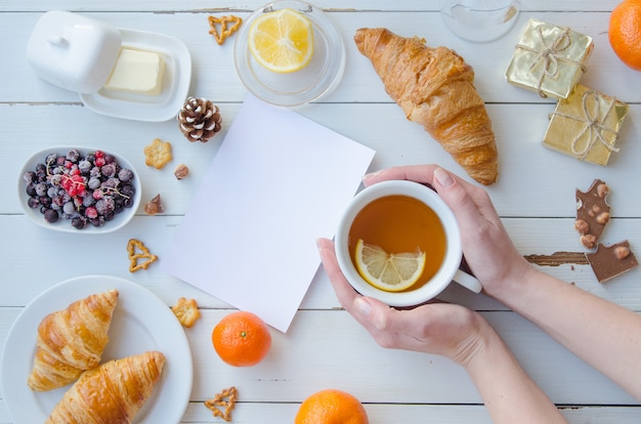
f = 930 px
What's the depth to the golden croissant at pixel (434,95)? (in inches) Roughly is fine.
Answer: 35
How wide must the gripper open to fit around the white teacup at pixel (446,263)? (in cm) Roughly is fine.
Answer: 11
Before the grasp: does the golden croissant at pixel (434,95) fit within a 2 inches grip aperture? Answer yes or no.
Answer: No
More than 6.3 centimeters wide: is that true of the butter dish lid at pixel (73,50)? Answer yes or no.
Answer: Yes
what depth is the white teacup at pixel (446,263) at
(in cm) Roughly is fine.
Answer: 86
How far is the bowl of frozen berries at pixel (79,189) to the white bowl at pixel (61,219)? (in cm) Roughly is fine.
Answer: 4
